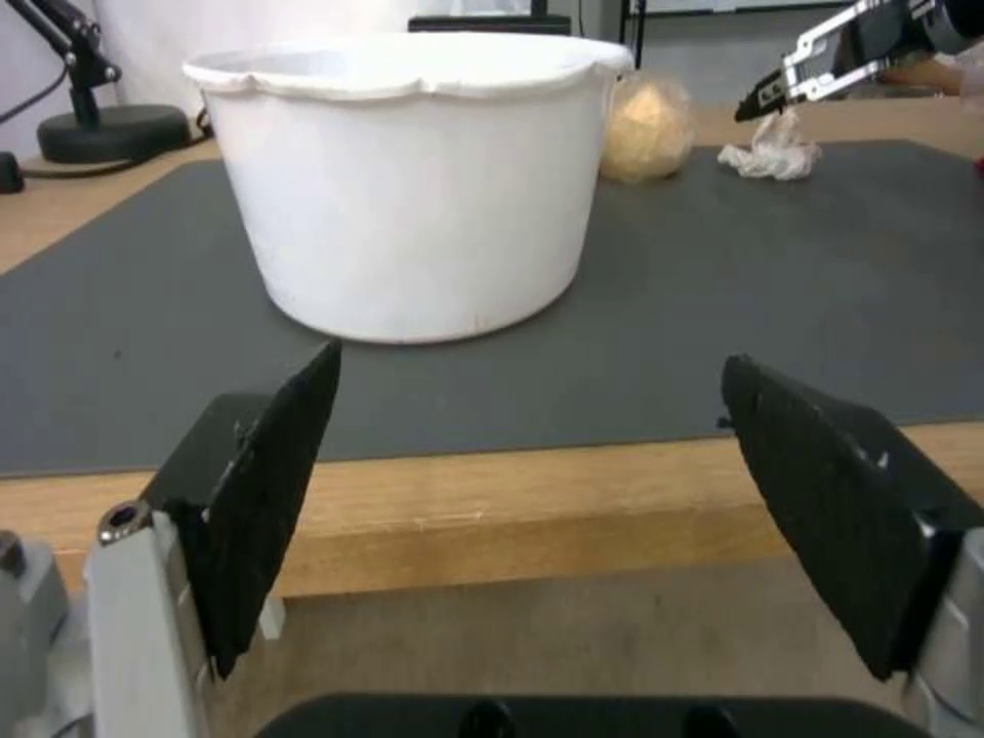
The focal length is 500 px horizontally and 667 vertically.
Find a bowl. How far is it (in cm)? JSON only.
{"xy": [411, 186], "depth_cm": 19.6}
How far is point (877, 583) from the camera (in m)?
0.08
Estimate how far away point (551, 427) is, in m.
0.20
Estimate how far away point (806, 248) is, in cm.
32.4
